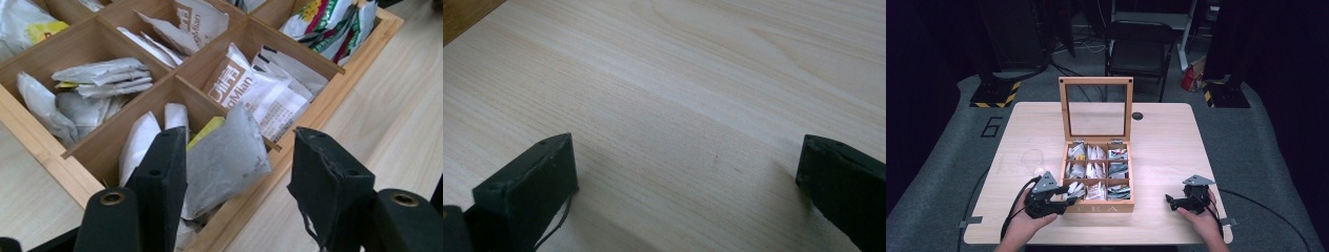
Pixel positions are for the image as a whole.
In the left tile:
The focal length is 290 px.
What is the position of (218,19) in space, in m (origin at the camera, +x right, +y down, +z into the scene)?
(-0.002, -0.073, 0.203)

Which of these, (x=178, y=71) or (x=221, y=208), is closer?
(x=221, y=208)

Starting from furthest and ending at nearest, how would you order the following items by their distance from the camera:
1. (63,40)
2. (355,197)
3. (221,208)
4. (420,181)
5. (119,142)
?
(420,181), (63,40), (119,142), (221,208), (355,197)

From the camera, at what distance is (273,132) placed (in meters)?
0.19

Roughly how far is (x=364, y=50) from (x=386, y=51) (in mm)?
143

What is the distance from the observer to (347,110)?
25.5cm

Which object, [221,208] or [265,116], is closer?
[221,208]

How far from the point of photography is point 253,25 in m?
0.19

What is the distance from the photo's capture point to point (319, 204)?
84 mm

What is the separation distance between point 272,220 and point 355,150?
9.2cm

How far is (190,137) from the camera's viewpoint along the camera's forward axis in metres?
0.17

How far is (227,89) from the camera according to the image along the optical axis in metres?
0.19

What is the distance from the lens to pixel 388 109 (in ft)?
0.85

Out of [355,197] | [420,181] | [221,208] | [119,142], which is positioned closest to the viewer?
[355,197]

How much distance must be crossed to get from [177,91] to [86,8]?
8.5 cm

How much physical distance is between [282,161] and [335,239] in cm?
6.2

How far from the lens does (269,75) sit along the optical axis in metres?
0.19

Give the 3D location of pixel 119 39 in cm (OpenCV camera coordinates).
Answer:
(-6.2, -5.3, 17.8)

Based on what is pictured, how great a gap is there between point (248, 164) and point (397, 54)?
266mm

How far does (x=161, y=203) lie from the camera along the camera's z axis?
0.07 meters

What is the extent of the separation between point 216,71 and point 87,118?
8.4 cm

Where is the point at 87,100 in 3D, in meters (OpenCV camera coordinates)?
(-0.077, -0.015, 0.166)

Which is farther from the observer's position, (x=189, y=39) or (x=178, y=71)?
(x=189, y=39)
